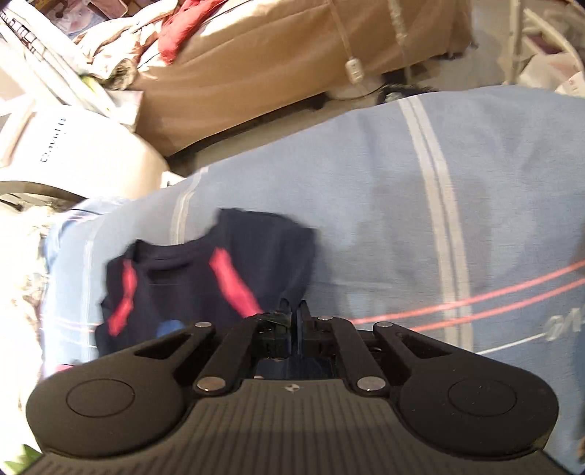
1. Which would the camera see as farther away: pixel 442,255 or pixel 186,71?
Pixel 186,71
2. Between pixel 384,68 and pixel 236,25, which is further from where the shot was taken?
Pixel 384,68
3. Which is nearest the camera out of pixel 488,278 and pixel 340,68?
Pixel 488,278
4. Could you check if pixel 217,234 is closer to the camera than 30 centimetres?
Yes
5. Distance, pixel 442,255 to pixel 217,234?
20.4 centimetres
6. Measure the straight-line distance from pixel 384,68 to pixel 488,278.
81.7 centimetres
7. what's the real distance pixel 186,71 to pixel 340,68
49.6 centimetres
